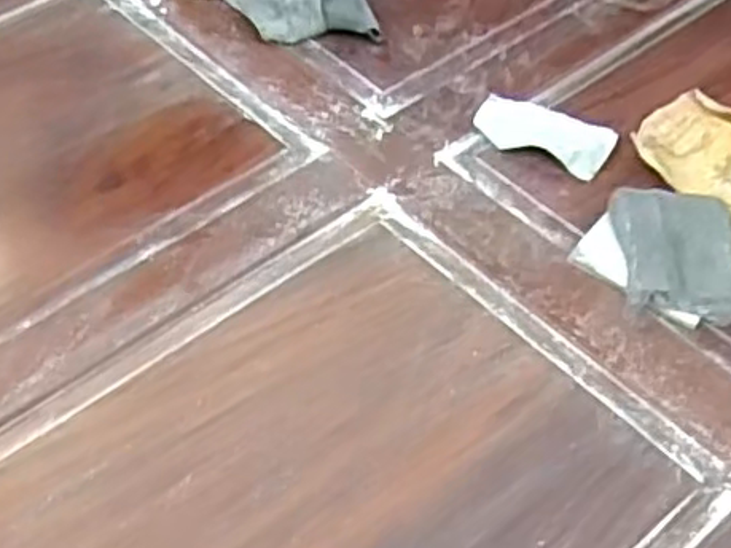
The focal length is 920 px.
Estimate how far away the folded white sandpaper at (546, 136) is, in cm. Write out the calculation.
Endpoints: (474, 114), (608, 159)
True span ≈ 11.4 cm
Apparent span = √((608 − 474)² + (159 − 114)²) = 141 px
Depth = focal length × true span ÷ apparent span = 920 × 11.4 ÷ 141 = 74.4 cm
